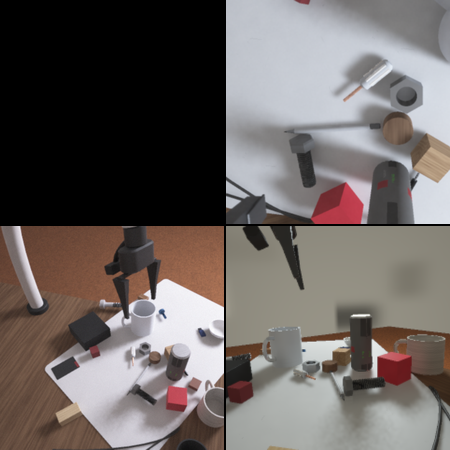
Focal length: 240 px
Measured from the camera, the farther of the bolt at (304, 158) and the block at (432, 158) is the bolt.
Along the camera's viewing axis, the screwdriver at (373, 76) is 28.0 cm out.
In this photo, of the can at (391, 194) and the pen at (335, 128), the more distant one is the pen.
